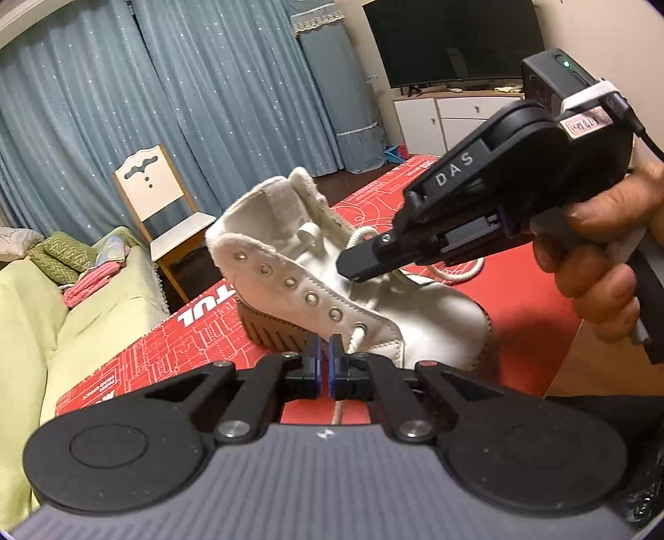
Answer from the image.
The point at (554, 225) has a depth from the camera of 12 centimeters.
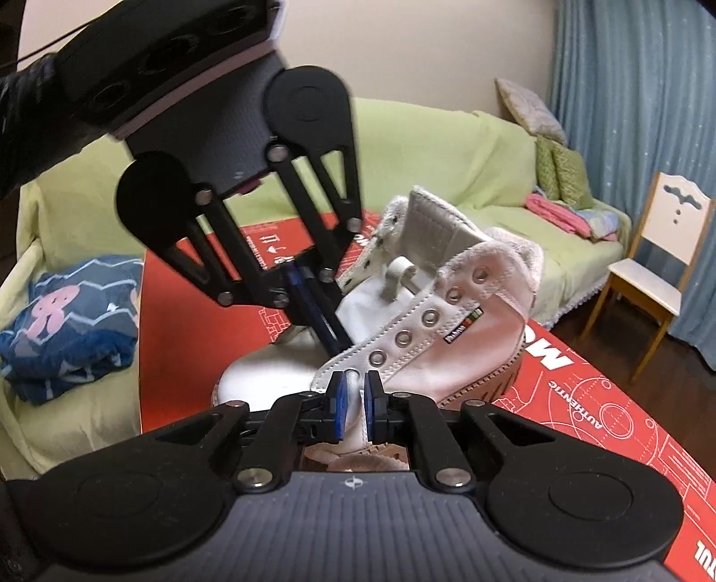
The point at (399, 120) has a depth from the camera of 112 centimeters.
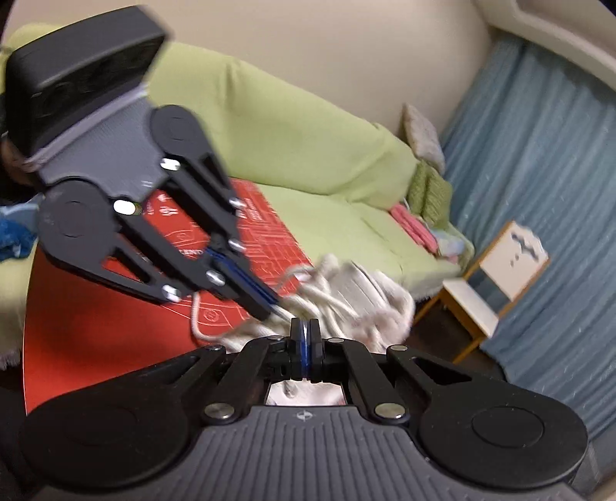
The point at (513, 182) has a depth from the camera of 167 centimeters.
